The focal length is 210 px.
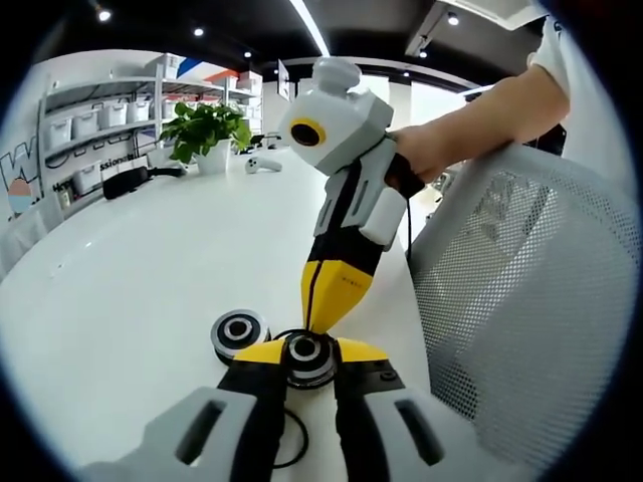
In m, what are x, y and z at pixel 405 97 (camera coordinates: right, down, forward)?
(2.320, -3.865, 4.272)

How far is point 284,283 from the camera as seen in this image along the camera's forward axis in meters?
0.205

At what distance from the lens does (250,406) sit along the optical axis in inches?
2.02

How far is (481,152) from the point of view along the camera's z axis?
0.552ft

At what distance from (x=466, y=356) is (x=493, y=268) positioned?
8.6 cm

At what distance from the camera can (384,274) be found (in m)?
0.221

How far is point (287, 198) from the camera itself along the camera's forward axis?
432mm

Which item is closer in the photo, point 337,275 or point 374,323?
point 337,275

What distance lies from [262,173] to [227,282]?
55.0 centimetres

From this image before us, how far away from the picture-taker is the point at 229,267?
0.223 meters

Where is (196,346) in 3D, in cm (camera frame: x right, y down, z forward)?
(-9.4, 8.0, 13.2)

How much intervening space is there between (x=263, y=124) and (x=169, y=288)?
5.957 metres

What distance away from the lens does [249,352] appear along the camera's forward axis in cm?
9.0

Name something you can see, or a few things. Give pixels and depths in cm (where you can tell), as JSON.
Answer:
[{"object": "loose black rubber ring", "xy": [292, 442]}, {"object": "thin black rubber ring", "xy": [293, 334]}, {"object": "small metal wheel", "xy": [308, 363], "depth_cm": 11.4}]

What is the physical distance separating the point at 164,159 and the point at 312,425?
1329 mm

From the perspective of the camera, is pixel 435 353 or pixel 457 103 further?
pixel 457 103

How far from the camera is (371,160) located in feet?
0.463

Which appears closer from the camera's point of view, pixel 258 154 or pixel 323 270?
pixel 323 270
